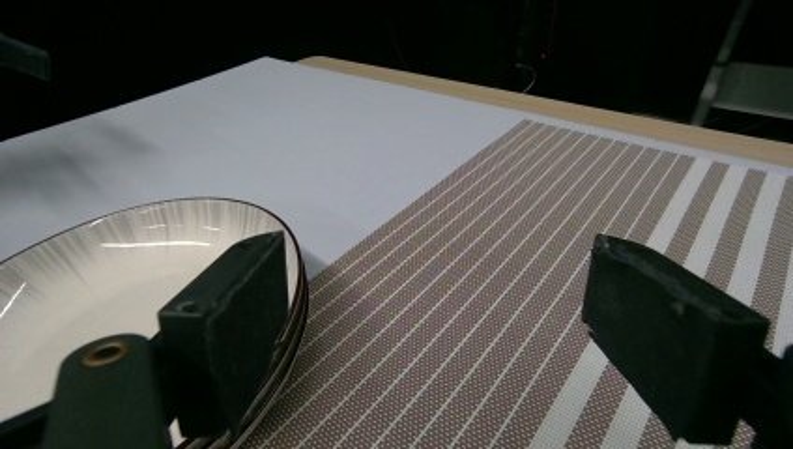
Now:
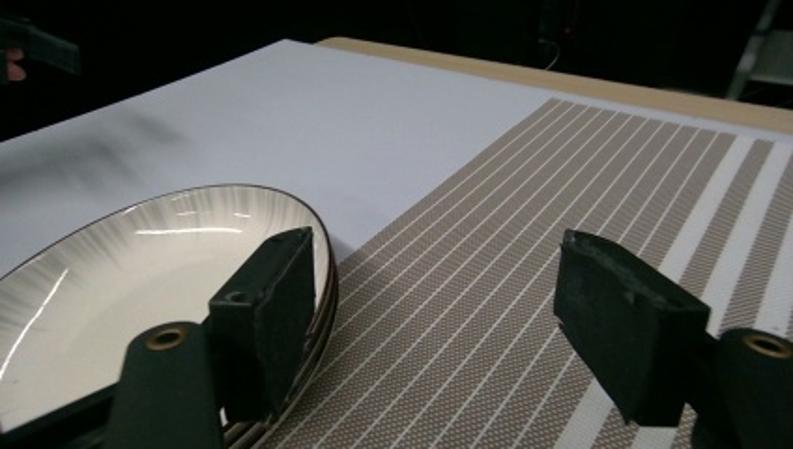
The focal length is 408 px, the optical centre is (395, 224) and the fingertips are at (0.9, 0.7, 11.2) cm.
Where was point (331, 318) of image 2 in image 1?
[300, 333]
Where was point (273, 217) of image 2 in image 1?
[245, 231]
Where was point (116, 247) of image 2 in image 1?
[80, 261]
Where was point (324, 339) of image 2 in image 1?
[292, 352]
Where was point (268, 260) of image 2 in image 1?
[230, 267]
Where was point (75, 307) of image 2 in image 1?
[32, 323]
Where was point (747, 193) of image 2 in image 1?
[706, 212]
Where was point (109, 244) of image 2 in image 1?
[73, 257]
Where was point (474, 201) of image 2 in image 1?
[449, 215]
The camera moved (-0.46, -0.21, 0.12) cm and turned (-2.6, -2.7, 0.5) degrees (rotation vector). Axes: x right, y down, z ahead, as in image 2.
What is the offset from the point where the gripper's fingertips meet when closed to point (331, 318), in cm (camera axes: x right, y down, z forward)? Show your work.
In image 1: (300, 333)
Lens distortion: small
Without the rotation = (300, 333) rotated by (2.6, 2.7, -0.5) degrees = (322, 313)
Disparity in x = 322 - 331 = -9 px, too small to triangulate
Depth ≈ 18.1 cm
Right of the camera = (x - centre x) * depth / focal length = (331 - 395) * 18.1 / 408 = -2.8 cm
Down from the camera = (y - centre y) * depth / focal length = (318 - 224) * 18.1 / 408 = 4.2 cm
Offset = (right, down, depth) - fingertips = (-2.8, 4.2, 18.1) - (0.9, 0.7, 11.2) = (-3.7, 3.5, 6.9) cm
Would closing now pinch that exact spot? no
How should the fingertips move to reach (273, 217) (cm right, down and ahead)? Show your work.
In image 1: (245, 231)
Lens distortion: small
Without the rotation = (245, 231) rotated by (2.6, 2.7, -0.5) degrees = (266, 214)
Disparity in x = 266 - 273 = -7 px, too small to triangulate
Depth ≈ 24.6 cm
Right of the camera = (x - centre x) * depth / focal length = (273 - 395) * 24.6 / 408 = -7.4 cm
Down from the camera = (y - centre y) * depth / focal length = (217 - 224) * 24.6 / 408 = -0.4 cm
Offset = (right, down, depth) - fingertips = (-7.4, -0.4, 24.6) - (0.9, 0.7, 11.2) = (-8.3, -1.1, 13.4) cm
Would closing now pinch that exact spot? no
